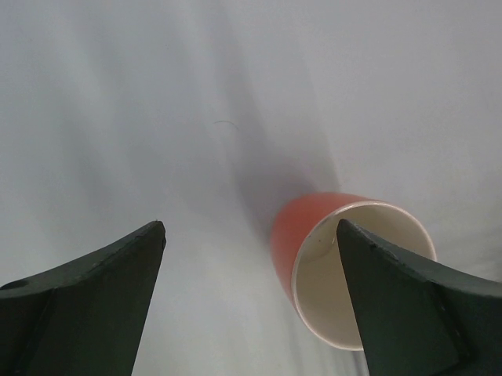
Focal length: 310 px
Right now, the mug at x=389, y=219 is 8.1 cm from the gripper tips.
